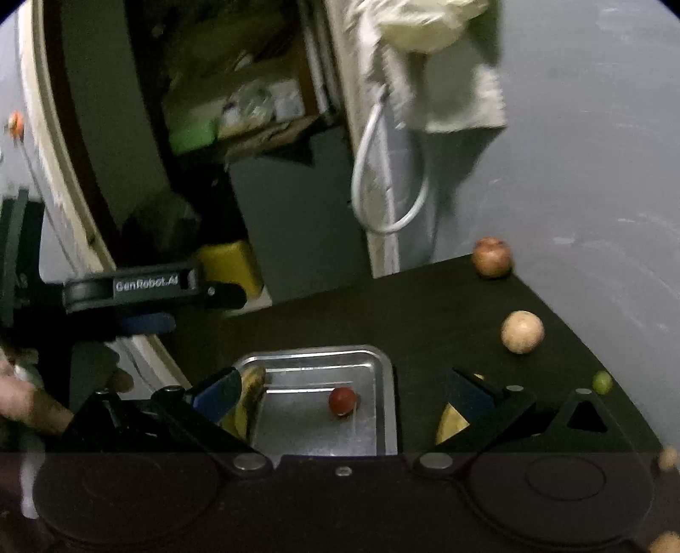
the pale round fruit near (522, 332) observed depth: 323 millimeters
which nearer the apple near (492, 257) vs the small red fruit near (342, 401): the small red fruit
depth order the yellow fruit near (451, 421) vs pixel (186, 103) - farther: pixel (186, 103)
more distant of the green grape near (602, 382) / pixel (399, 181): pixel (399, 181)
range to pixel (395, 366): 370 millimeters
est. distance pixel (395, 366) to the small red fruit near (342, 401): 87 millimeters
